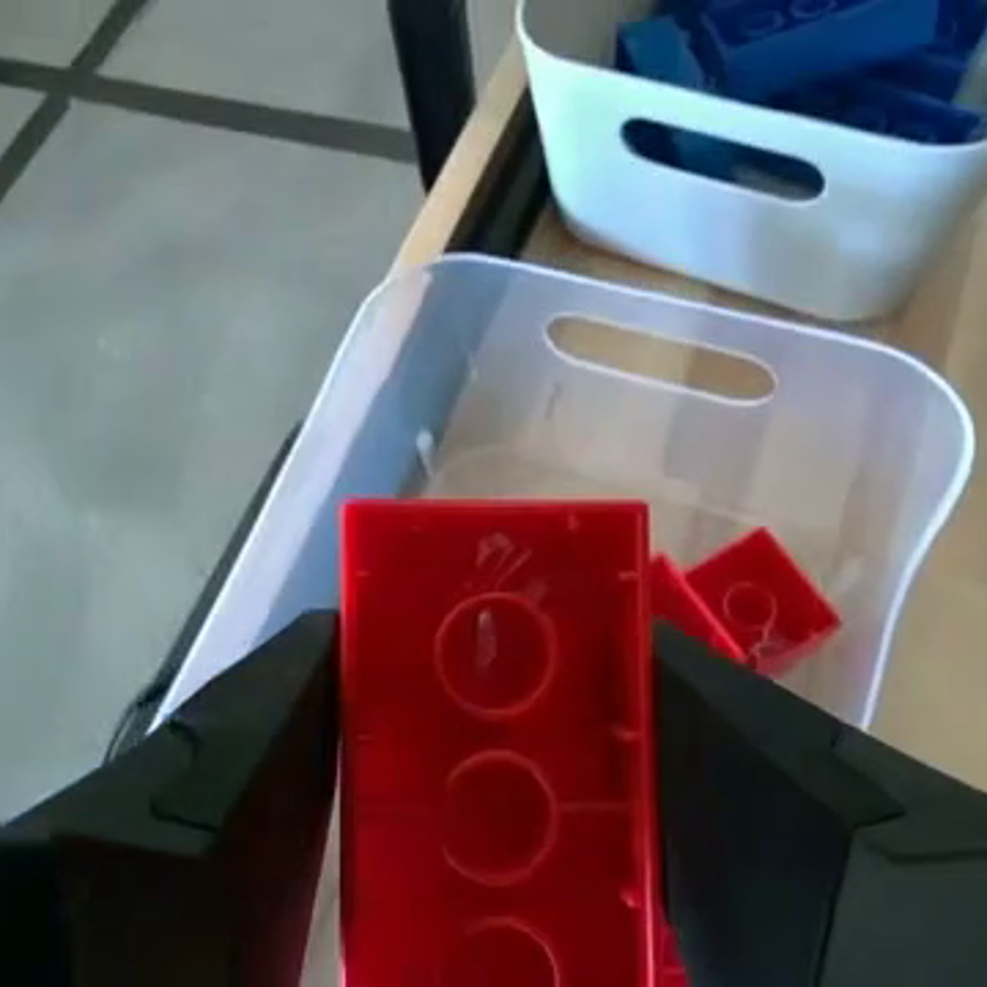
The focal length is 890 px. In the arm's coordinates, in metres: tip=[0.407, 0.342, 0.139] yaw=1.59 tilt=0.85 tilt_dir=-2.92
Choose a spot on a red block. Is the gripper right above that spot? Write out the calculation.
Red block: pixel (500, 719)
Going straight down, the gripper lands at: (488, 657)
Error right in the image ≈ 0.004 m
Error up in the image ≈ -0.012 m
Image right, in the arm's axes = (cos(yaw), sin(yaw)) = (cos(1.59), sin(1.59)) = (-0.019, 1.000)
Image up, in the arm's axes = (-sin(yaw), cos(yaw)) = (-1.000, -0.019)
Move = error right × image right + error up × image up = 0.004 × (-0.019, 1.000) + (-0.012) × (-1.000, -0.019) = (0.012, 0.004) m
Target = tip + move = (0.407, 0.342) + (0.012, 0.004) = (0.419, 0.346) m
Distance to move = √(0.012² + 0.004²) = 0.013 m
Lined up (within 0.02 m)? 0.013 < 0.02, so yes
